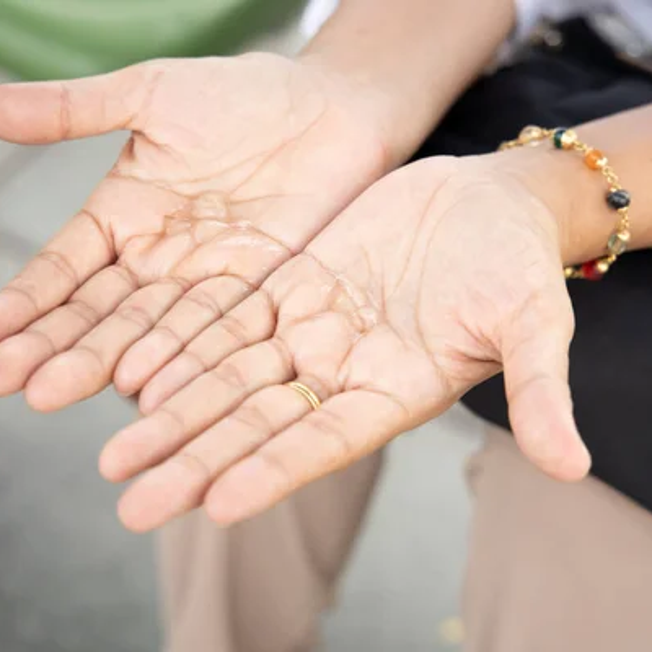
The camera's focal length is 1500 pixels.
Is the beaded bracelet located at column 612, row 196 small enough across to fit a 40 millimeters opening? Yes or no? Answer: no
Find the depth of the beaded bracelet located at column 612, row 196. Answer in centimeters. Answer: ~53.6 centimeters
